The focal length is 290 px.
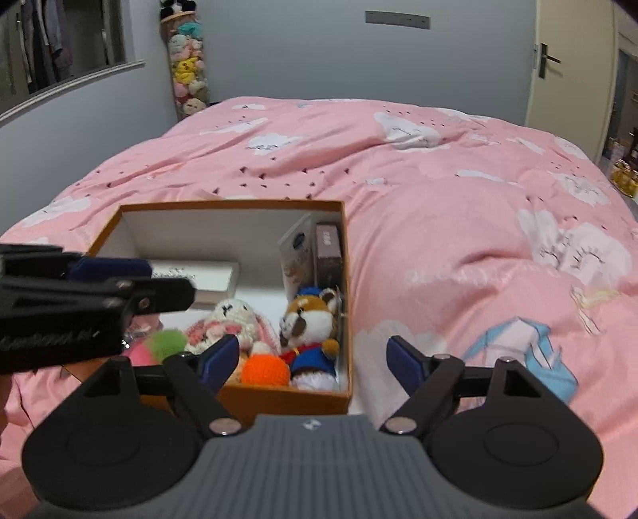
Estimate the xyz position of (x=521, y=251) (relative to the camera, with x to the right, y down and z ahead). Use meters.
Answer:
(0.234, -0.019, 0.278)

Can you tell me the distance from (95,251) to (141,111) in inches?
74.60

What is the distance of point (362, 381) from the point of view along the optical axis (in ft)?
0.916

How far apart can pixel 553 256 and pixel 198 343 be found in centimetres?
44.7

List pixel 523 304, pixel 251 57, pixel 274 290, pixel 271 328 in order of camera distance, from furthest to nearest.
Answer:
1. pixel 251 57
2. pixel 274 290
3. pixel 271 328
4. pixel 523 304

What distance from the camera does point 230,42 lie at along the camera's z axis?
64.81 inches

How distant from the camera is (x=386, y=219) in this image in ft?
1.193

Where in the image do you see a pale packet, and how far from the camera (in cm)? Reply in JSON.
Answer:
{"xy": [296, 252], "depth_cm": 31.0}

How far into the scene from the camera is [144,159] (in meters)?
0.679

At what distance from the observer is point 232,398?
19.3 centimetres

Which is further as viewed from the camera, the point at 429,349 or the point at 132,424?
the point at 429,349

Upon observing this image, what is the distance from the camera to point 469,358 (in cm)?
20.5

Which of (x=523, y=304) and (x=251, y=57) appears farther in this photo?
(x=251, y=57)

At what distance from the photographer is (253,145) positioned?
0.708 m

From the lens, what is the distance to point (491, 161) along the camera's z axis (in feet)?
2.255

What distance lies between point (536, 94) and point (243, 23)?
2.069m

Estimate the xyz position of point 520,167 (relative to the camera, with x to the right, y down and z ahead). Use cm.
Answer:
(58.7, -28.5, 66.6)

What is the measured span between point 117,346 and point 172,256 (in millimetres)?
334
